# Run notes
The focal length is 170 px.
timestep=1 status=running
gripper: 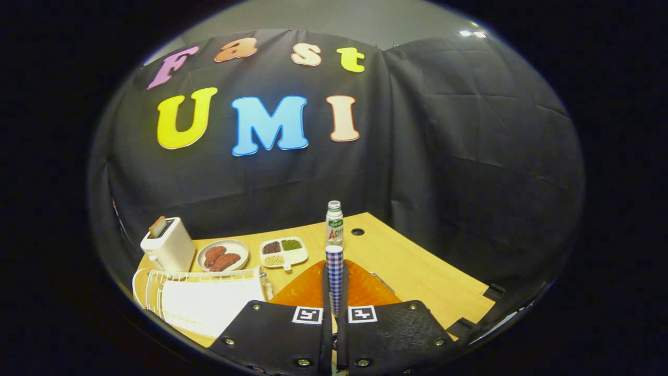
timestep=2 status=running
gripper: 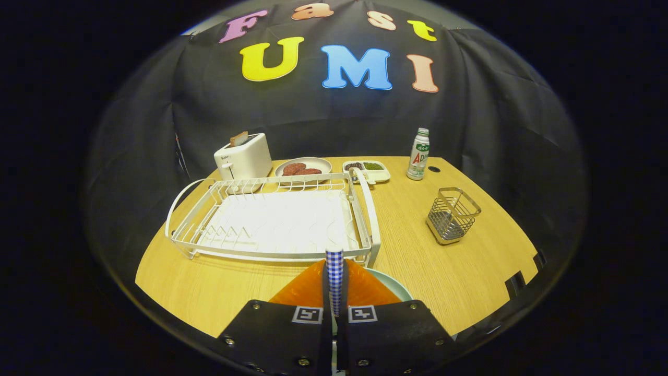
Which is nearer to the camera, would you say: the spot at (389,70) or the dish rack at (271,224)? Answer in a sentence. Of the spot at (389,70) and the dish rack at (271,224), the shallower in depth is the dish rack at (271,224).
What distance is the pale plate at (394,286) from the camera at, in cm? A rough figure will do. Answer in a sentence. The camera sees the pale plate at (394,286) at a depth of 21 cm.
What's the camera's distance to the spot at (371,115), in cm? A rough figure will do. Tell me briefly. The depth at the spot at (371,115) is 75 cm.
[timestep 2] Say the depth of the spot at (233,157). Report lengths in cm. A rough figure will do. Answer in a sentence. Looking through the camera, the spot at (233,157) is about 41 cm away.
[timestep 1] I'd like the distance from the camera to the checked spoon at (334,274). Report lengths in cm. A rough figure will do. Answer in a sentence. Relative to the camera, the checked spoon at (334,274) sits at a depth of 11 cm.
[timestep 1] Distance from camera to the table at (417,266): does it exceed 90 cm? No
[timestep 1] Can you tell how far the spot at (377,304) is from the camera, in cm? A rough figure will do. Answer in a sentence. Looking through the camera, the spot at (377,304) is about 8 cm away.
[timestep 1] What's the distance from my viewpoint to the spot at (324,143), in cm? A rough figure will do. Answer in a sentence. The spot at (324,143) has a depth from the camera of 82 cm.
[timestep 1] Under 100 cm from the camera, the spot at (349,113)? Yes
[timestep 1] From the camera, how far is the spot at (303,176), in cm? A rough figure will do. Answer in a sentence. The estimated depth of the spot at (303,176) from the camera is 80 cm.
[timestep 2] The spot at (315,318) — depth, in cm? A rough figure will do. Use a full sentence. The distance from the camera to the spot at (315,318) comes out to 6 cm.
